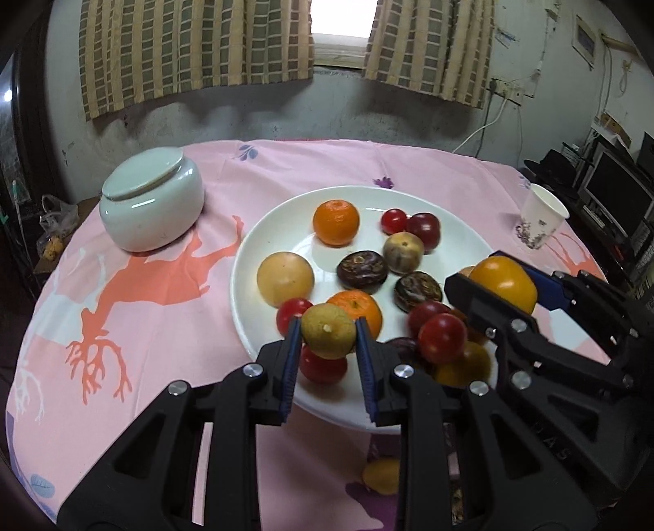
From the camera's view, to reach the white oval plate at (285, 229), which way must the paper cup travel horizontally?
Left

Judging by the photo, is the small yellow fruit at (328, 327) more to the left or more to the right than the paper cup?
Left

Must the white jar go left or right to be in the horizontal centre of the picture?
Right

